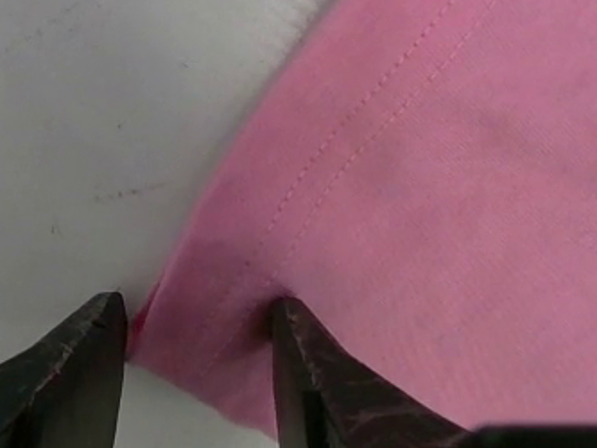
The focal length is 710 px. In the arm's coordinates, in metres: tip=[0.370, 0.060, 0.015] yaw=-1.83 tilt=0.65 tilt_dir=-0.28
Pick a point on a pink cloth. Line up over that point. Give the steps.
Pink cloth: at (524, 169)
Going straight down, the gripper lands at: (196, 310)
Offset right in the picture ≈ 0.067 m
Offset up in the picture ≈ 0.031 m
Picture right, in the arm's axes = (cos(yaw), sin(yaw)) = (cos(-1.83), sin(-1.83)) = (-0.256, -0.967)
Picture up, in the arm's axes = (-sin(yaw), cos(yaw)) = (0.967, -0.256)
Move = offset right × picture right + offset up × picture up = 0.067 × (-0.256, -0.967) + 0.031 × (0.967, -0.256) = (0.013, -0.073) m
Target = tip + move = (0.370, 0.060) + (0.013, -0.073) = (0.383, -0.013) m
Length of the move = √(0.013² + (-0.073)²) = 0.074 m
Already lined up (within 0.02 m)? 0.074 ≥ 0.02, so no
